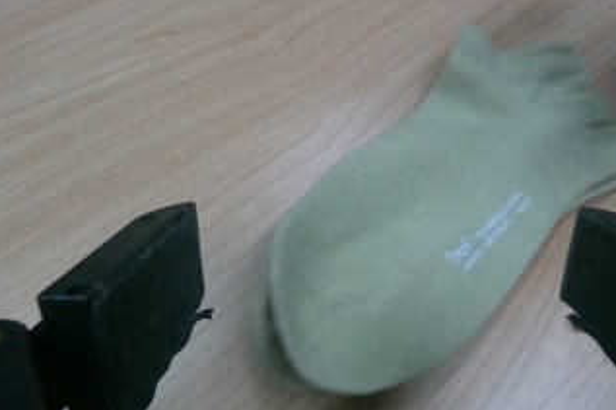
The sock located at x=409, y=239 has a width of 8cm.
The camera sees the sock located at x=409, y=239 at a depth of 16cm.
